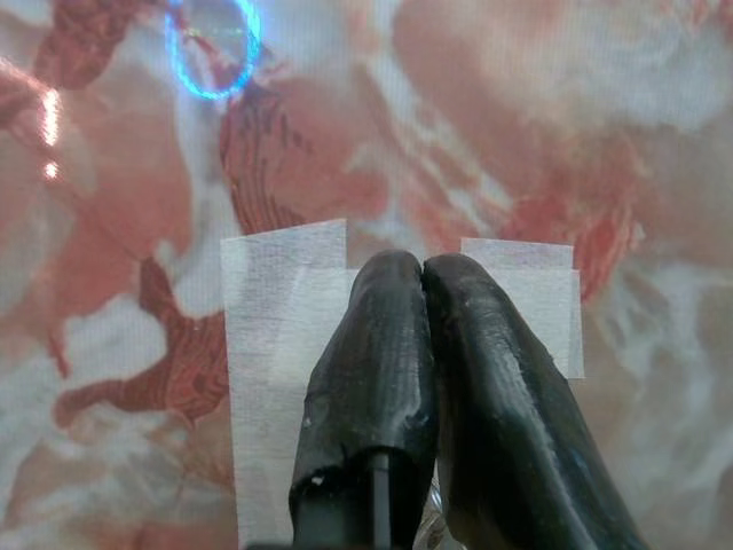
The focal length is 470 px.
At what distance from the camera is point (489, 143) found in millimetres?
130

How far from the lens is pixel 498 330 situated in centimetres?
6.7

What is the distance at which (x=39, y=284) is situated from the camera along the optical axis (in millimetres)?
120

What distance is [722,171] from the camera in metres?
0.138

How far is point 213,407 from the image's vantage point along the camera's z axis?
5.08 inches

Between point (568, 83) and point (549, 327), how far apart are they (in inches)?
2.78

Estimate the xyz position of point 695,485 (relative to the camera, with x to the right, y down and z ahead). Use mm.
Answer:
(109, 72, 151)

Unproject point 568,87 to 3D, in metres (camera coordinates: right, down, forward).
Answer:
(0.058, -0.051, 0.130)

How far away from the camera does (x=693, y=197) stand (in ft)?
0.455

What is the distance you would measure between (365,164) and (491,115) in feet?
0.125

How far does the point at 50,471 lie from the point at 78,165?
0.274 ft

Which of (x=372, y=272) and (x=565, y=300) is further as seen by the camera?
(x=565, y=300)

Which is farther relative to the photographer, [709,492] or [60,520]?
[709,492]

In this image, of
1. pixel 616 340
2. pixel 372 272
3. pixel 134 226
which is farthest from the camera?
pixel 616 340

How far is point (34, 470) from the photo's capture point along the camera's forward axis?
125mm

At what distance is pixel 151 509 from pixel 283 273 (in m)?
0.078

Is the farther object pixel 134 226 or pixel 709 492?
pixel 709 492

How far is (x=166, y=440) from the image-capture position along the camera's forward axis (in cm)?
12.9

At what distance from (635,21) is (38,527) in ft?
0.717

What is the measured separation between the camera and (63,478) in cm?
12.7

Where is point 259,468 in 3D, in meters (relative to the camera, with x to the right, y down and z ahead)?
(-0.030, 0.058, 0.132)

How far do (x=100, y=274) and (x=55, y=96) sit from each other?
46 mm

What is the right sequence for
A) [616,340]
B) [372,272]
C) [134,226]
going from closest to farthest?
1. [372,272]
2. [134,226]
3. [616,340]
